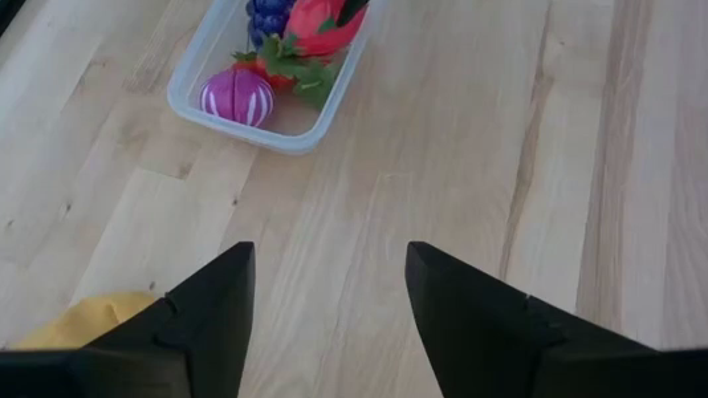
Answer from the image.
How far up or down in the gripper frame must the TCP shift to be aligned with the red strawberry at pixel (x=322, y=39) (cm)? Digits only. Use signs: + is up.
Answer:
5.2
Ignoring left-right and up-down, how far ahead of the fingers along the gripper's axis is the red strawberry at pixel (x=322, y=39) (cm)? Digits only.
Answer:
22.8
